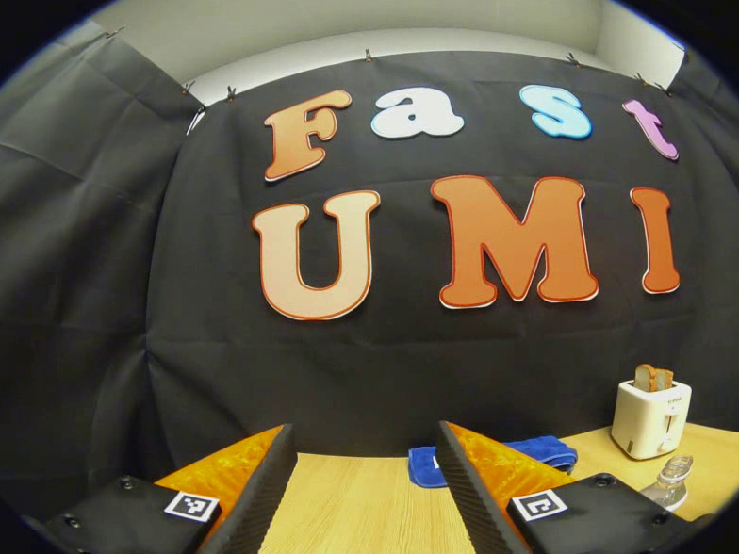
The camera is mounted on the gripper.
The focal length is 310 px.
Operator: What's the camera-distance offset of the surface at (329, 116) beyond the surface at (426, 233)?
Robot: 4.3 inches
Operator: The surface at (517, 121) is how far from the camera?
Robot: 26.6 inches
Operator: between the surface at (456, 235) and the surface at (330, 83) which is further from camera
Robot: The surface at (330, 83)
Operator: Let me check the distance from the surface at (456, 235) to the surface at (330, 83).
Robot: 28.3 inches
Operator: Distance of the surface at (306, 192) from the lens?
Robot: 28.3 inches
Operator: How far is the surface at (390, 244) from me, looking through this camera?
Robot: 26.0 inches
